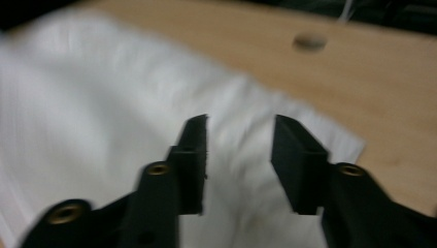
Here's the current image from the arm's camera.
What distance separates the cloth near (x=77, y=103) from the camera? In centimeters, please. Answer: I'd estimate 30.3cm.
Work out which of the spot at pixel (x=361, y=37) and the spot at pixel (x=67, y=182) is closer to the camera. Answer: Closer: the spot at pixel (x=67, y=182)
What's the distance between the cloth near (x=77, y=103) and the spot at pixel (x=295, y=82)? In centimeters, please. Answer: It comes to 29.3cm.
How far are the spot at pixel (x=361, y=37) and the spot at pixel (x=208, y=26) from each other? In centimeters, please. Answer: I'd say 26.2cm.
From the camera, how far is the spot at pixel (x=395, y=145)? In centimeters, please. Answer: The camera is 21.4cm from the spot at pixel (x=395, y=145).
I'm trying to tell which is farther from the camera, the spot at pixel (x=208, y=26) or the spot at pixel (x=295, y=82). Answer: The spot at pixel (x=208, y=26) is further.
